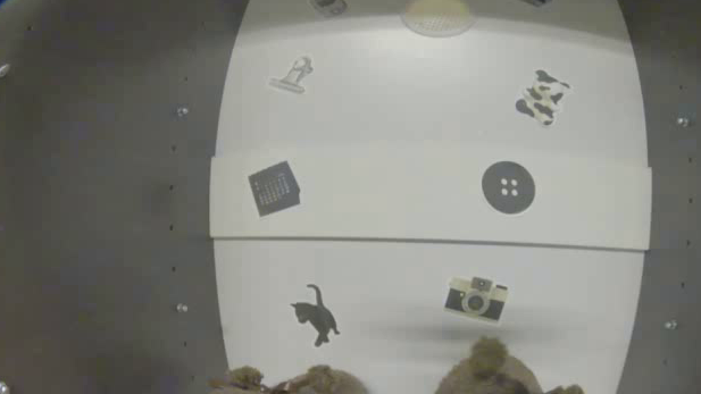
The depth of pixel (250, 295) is 280 mm.
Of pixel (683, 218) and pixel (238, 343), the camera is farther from pixel (238, 343).
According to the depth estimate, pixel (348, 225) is 266 mm from the camera.
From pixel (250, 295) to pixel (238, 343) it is 52 mm.
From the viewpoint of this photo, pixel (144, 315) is 202 mm away.
